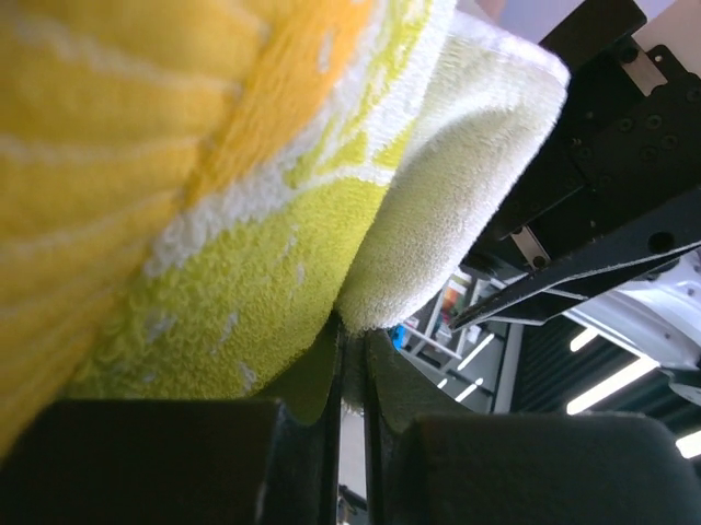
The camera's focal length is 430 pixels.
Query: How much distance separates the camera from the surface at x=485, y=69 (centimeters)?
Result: It's about 10.1 cm away.
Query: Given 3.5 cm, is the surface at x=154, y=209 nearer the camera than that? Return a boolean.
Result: false
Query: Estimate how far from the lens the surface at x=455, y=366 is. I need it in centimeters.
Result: Estimated at 476.5 cm.
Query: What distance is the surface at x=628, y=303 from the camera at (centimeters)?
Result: I'd say 41.4 cm.
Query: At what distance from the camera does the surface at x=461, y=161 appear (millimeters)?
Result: 114 mm from the camera.
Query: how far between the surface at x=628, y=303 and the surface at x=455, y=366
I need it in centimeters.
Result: About 456.2 cm.
